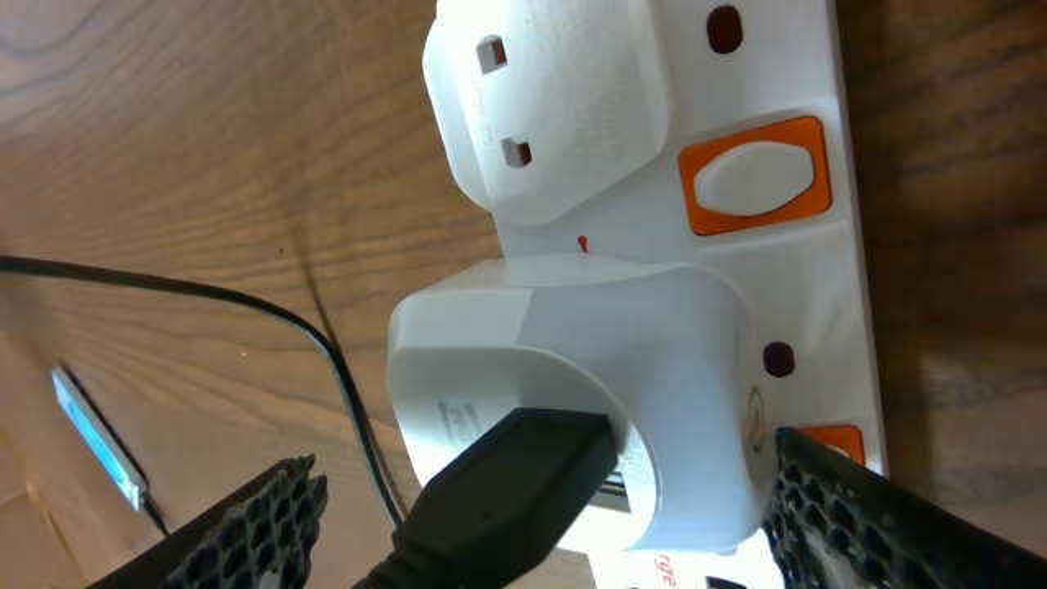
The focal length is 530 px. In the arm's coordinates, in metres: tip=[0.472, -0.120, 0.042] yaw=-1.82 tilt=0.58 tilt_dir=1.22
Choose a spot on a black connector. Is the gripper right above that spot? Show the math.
Black connector: at (499, 506)
Spot straight below the gripper: (636, 361)
Offset right in the picture ≈ 0.015 m (measured parallel to the ground, though from here the point appears left of the landing spot)
Offset up in the picture ≈ 0.023 m (measured parallel to the ground, though from here the point appears below the landing spot)
Picture right, in the arm's axes = (cos(yaw), sin(yaw)) = (cos(-1.82), sin(-1.82)) = (-0.247, -0.969)
Picture up, in the arm's axes = (-sin(yaw), cos(yaw)) = (0.969, -0.247)
Move = offset right × picture right + offset up × picture up = 0.015 × (-0.247, -0.969) + 0.023 × (0.969, -0.247) = (0.019, -0.020) m
Goal = tip + move = (0.472, -0.120) + (0.019, -0.020) = (0.491, -0.140) m
Length of the move = √(0.019² + (-0.020)²) = 0.028 m
Lined up (within 0.02 m)? 0.028 ≥ 0.02, so no
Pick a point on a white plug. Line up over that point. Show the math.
White plug: at (547, 79)
Spot straight below the gripper: (636, 361)
Offset right in the picture ≈ -0.011 m
Offset up in the picture ≈ 0.067 m
Picture right, in the arm's axes = (cos(yaw), sin(yaw)) = (cos(-1.82), sin(-1.82)) = (-0.247, -0.969)
Picture up, in the arm's axes = (-sin(yaw), cos(yaw)) = (0.969, -0.247)
Move = offset right × picture right + offset up × picture up = -0.011 × (-0.247, -0.969) + 0.067 × (0.969, -0.247) = (0.068, -0.006) m
Goal = tip + move = (0.472, -0.120) + (0.068, -0.006) = (0.540, -0.126) m
Length of the move = √(0.068² + (-0.006)²) = 0.068 m
Already lined up (within 0.02 m)? 0.068 ≥ 0.02, so no
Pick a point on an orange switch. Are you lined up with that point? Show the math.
Orange switch: at (743, 164)
Spot straight below the gripper: (636, 361)
Offset right in the picture ≈ 0.023 m
Offset up in the picture ≈ 0.055 m
Picture right, in the arm's axes = (cos(yaw), sin(yaw)) = (cos(-1.82), sin(-1.82)) = (-0.247, -0.969)
Picture up, in the arm's axes = (-sin(yaw), cos(yaw)) = (0.969, -0.247)
Move = offset right × picture right + offset up × picture up = 0.023 × (-0.247, -0.969) + 0.055 × (0.969, -0.247) = (0.048, -0.036) m
Goal = tip + move = (0.472, -0.120) + (0.048, -0.036) = (0.520, -0.156) m
Length of the move = √(0.048² + (-0.036)²) = 0.060 m
Lined up (within 0.02 m)? 0.060 ≥ 0.02, so no
